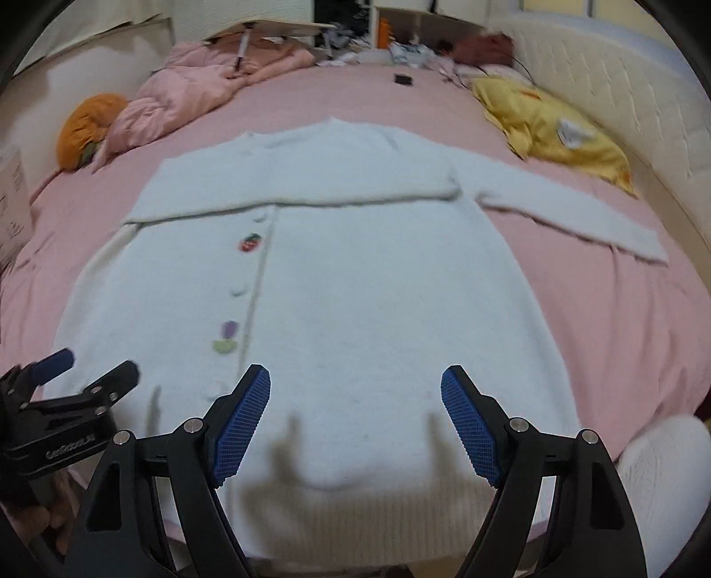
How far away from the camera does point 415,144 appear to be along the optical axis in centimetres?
37.8

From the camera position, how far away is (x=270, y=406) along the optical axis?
6.41 inches

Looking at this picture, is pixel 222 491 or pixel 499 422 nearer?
pixel 499 422

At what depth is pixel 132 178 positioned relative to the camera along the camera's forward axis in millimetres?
384

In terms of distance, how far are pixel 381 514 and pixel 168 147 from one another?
0.740 meters

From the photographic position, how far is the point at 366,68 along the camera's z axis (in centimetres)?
96.8

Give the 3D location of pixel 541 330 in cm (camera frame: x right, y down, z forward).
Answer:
(14.9, 2.5, 18.0)

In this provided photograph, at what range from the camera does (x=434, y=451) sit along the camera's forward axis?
145 mm

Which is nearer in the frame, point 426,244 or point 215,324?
point 215,324

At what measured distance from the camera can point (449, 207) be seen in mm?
284

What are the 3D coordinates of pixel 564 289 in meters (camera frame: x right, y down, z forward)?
(0.224, -0.010, 0.230)

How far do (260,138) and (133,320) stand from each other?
38.1cm

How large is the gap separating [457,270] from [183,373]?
239mm

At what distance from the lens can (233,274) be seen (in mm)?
227

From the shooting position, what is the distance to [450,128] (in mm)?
474

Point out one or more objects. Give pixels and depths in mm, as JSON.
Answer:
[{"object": "flat white cardigan", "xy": [355, 275], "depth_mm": 227}]

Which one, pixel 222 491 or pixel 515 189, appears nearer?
pixel 222 491

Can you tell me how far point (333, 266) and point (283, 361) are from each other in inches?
3.64
